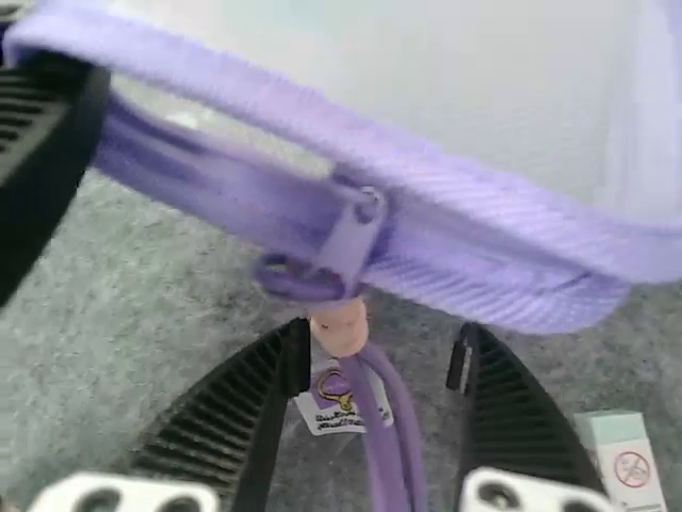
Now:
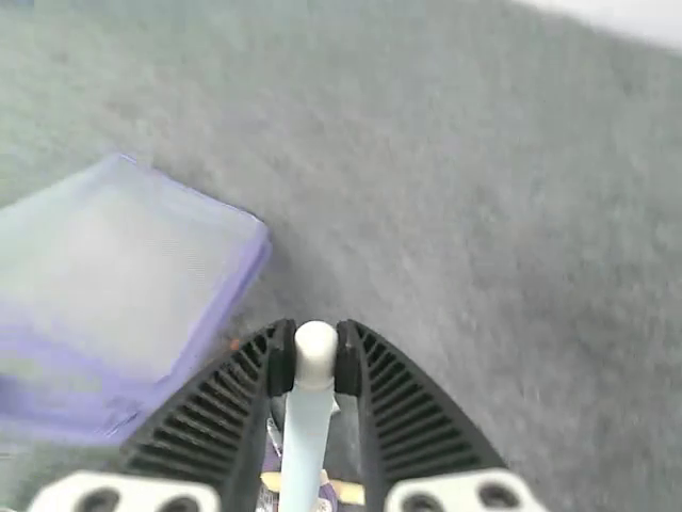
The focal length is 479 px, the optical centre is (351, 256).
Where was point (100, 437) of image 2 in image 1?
hidden
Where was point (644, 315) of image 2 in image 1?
out of view
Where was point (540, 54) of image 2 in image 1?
out of view
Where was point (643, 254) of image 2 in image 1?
out of view
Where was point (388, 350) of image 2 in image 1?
on the gripper
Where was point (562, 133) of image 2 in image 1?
out of view
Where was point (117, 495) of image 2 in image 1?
on the gripper
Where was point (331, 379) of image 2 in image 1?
moved
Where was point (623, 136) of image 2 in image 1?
out of view
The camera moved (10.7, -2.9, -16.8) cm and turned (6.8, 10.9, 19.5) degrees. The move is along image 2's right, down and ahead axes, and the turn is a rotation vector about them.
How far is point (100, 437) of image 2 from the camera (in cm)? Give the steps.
In image 1: hidden, so can't triangulate
Depth ≈ 32.2 cm
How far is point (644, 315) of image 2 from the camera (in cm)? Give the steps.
In image 1: out of view, so can't triangulate
Depth ≈ 34.8 cm
